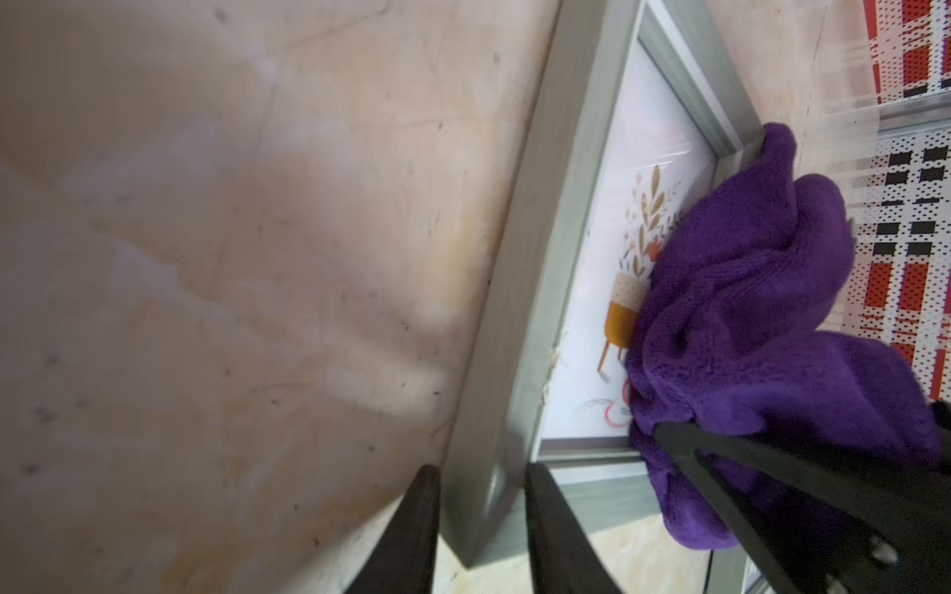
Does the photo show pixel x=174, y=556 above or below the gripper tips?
In the photo, pixel x=174, y=556 is below the gripper tips.
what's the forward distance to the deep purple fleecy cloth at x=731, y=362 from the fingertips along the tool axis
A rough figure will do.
3cm from the fingertips.
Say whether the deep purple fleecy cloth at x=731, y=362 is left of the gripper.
no
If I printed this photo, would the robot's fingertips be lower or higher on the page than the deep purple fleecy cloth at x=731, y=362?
The robot's fingertips are lower in the photo.
